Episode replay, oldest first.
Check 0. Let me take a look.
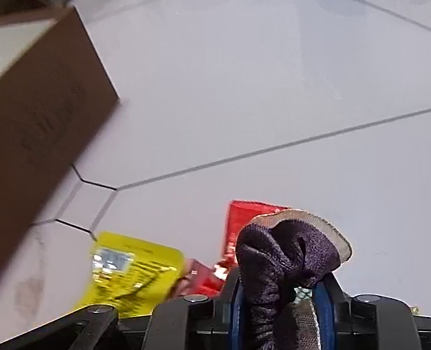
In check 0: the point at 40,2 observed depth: 128.8 centimeters
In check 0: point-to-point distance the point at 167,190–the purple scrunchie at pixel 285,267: 24.7 centimeters
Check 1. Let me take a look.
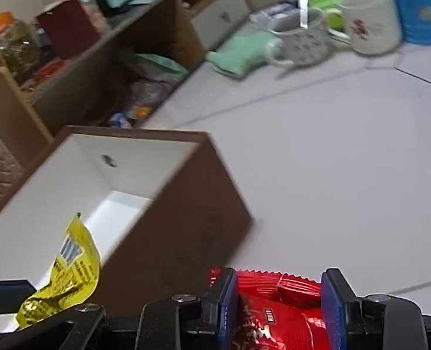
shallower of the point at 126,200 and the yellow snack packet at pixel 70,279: the yellow snack packet at pixel 70,279
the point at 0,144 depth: 107.7 centimeters
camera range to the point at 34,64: 119.7 centimeters
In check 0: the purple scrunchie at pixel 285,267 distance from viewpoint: 11.8 centimeters
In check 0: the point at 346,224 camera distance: 29.1 centimeters
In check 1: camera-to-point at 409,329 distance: 8.1 centimeters
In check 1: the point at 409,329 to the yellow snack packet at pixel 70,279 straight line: 18.1 centimeters
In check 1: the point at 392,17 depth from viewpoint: 56.1 centimeters
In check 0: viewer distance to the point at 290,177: 33.2 centimeters
